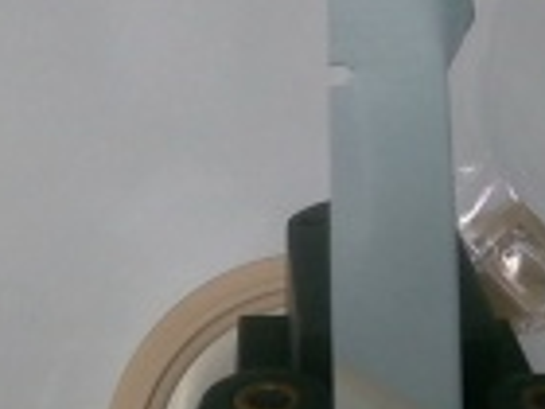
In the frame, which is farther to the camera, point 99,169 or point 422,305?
point 99,169

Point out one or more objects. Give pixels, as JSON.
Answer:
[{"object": "beige tape ring", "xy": [145, 391]}]

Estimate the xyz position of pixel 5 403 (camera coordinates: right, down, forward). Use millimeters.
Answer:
(-77, 57, 242)

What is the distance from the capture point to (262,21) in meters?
0.26

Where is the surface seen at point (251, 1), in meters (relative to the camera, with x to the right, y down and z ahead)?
(-0.006, -0.060, 0.260)

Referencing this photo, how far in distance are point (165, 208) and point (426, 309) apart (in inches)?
7.15

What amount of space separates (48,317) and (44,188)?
1.48 inches

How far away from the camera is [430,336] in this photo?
2.93 inches

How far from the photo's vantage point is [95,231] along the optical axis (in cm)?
25.0

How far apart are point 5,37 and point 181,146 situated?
6.1 cm

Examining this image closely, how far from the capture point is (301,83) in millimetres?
256

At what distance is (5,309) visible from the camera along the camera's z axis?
246 millimetres

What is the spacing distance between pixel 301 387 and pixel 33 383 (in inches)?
7.10

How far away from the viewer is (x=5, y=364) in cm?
24.4

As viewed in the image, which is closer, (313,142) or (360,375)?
(360,375)

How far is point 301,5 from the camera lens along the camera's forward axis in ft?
0.85

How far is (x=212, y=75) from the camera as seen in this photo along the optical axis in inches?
10.10
